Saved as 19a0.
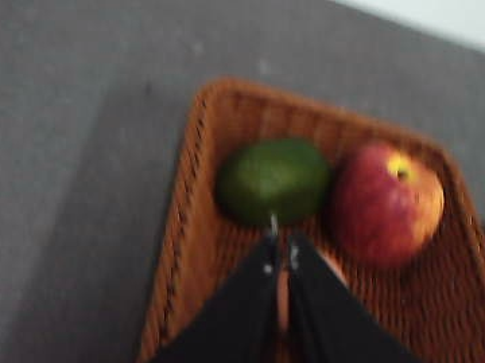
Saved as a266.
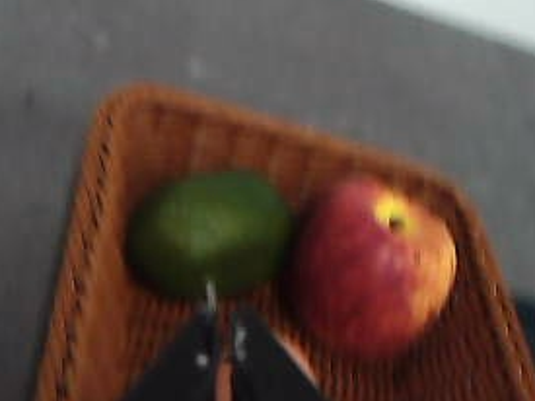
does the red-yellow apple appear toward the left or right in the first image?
Right
